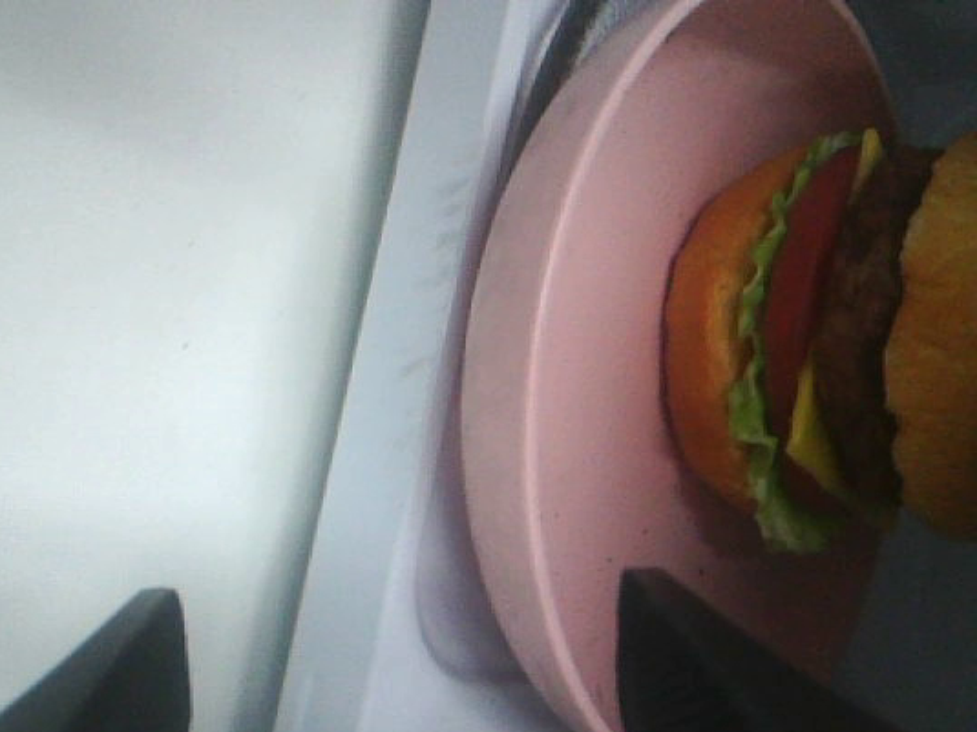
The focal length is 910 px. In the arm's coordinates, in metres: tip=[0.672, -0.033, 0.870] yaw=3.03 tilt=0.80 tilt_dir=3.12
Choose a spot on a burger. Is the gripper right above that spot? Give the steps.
Burger: at (804, 349)
Spot straight below the gripper: (37, 460)
Gap right in the picture ~ 0.166 m
Gap up in the picture ~ 0.011 m
Picture right, in the arm's axes = (cos(yaw), sin(yaw)) = (cos(3.03), sin(3.03)) = (-0.994, 0.111)
Picture up, in the arm's axes = (-sin(yaw), cos(yaw)) = (-0.111, -0.994)
Move = gap right * picture right + gap up * picture up = 0.166 * (-0.994, 0.111) + 0.011 * (-0.111, -0.994) = (-0.166, 0.007) m
Target = tip + move = (0.672, -0.033) + (-0.166, 0.007) = (0.506, -0.026) m
Distance to move = sqrt((-0.166)**2 + 0.007**2) = 0.166 m
Lined up (within 0.02 m)? 0.166 >= 0.02, so no
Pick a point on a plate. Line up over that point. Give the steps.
Plate: at (576, 457)
Spot straight below the gripper: (37, 460)
Gap right in the picture ~ 0.131 m
Gap up in the picture ~ -0.022 m
Picture right, in the arm's axes = (cos(yaw), sin(yaw)) = (cos(3.03), sin(3.03)) = (-0.994, 0.111)
Picture up, in the arm's axes = (-sin(yaw), cos(yaw)) = (-0.111, -0.994)
Move = gap right * picture right + gap up * picture up = 0.131 * (-0.994, 0.111) + (-0.022) * (-0.111, -0.994) = (-0.128, 0.036) m
Target = tip + move = (0.672, -0.033) + (-0.128, 0.036) = (0.544, 0.003) m
Distance to move = sqrt((-0.128)**2 + 0.036**2) = 0.133 m
Lined up before moving (within 0.02 m)? 0.133 >= 0.02, so no
